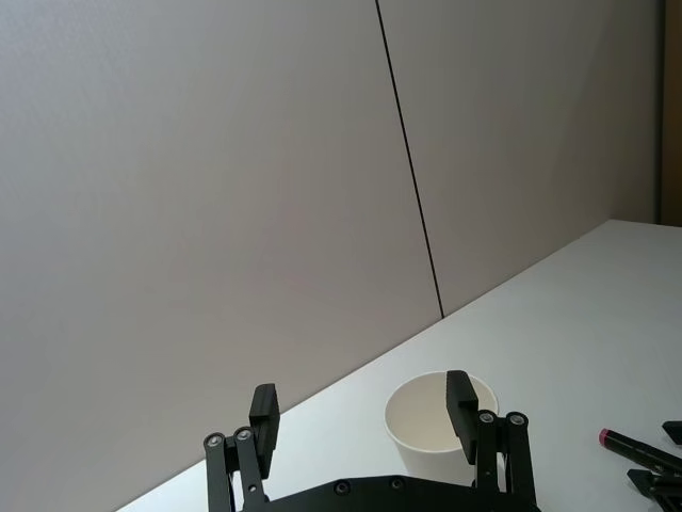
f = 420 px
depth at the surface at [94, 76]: 0.369 m
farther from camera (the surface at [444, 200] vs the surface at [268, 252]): the surface at [444, 200]
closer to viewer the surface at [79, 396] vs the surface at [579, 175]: the surface at [79, 396]
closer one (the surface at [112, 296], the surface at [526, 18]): the surface at [112, 296]
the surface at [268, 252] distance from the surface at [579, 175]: 0.540 m
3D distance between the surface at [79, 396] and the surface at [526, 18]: 0.713 m
